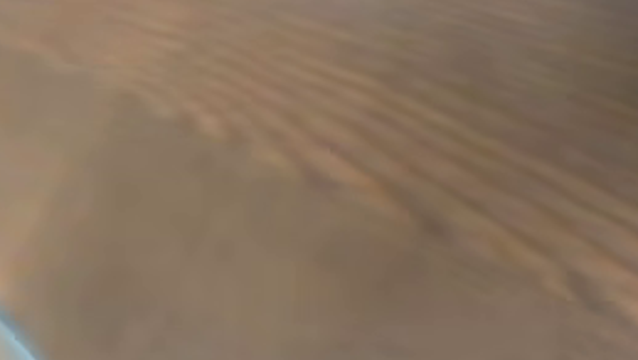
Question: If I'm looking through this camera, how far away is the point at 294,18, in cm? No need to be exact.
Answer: 54 centimetres

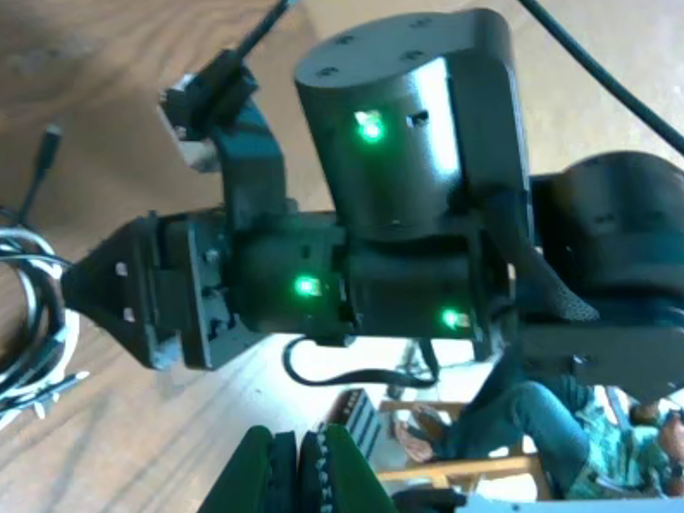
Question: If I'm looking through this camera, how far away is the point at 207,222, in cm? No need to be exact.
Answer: 23 centimetres

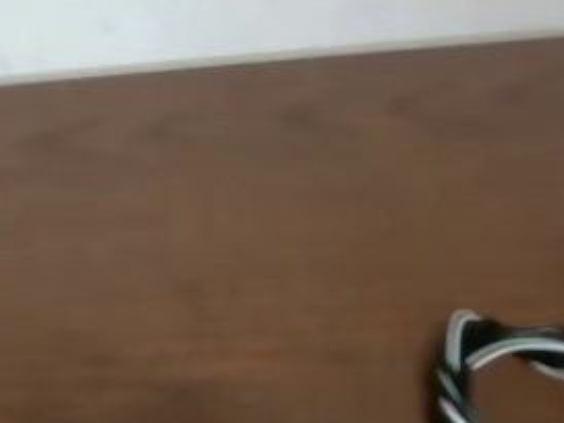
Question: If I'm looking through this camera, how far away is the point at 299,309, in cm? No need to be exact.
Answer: 39 centimetres

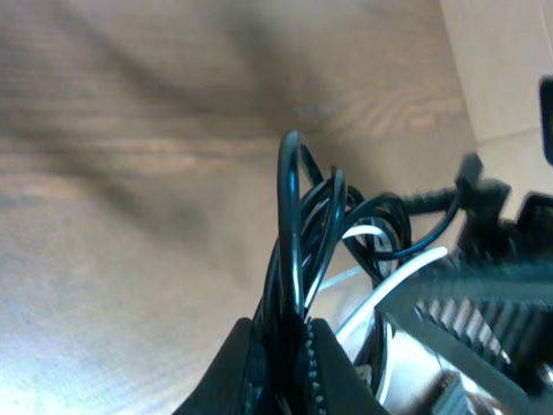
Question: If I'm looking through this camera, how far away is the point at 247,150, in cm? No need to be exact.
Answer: 38 centimetres

